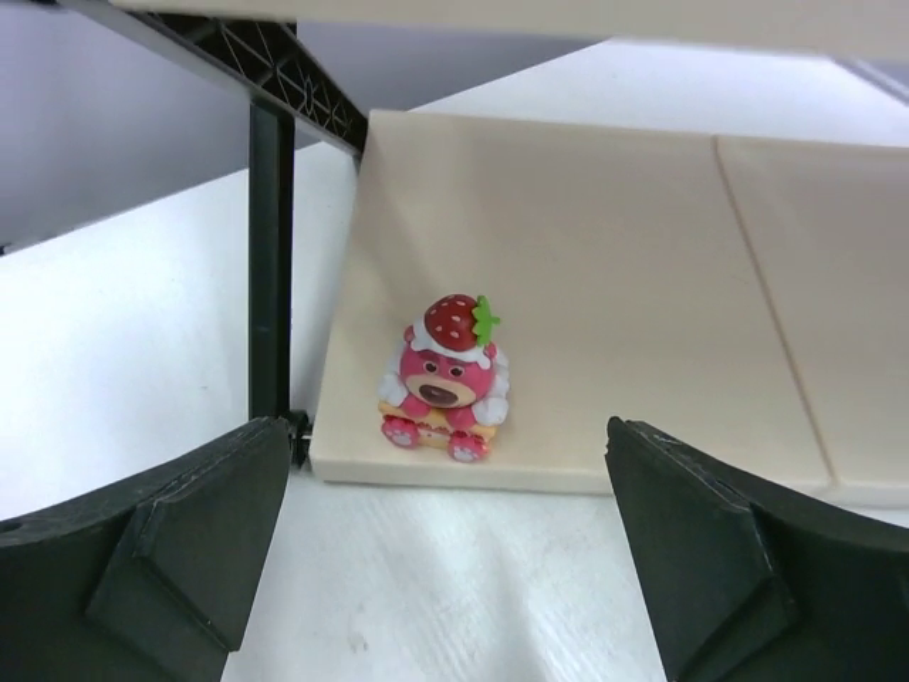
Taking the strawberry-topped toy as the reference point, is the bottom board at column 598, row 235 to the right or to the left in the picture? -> Right
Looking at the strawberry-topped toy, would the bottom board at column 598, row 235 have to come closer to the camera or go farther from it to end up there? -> Closer
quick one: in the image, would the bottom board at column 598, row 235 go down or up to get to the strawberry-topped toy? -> Down
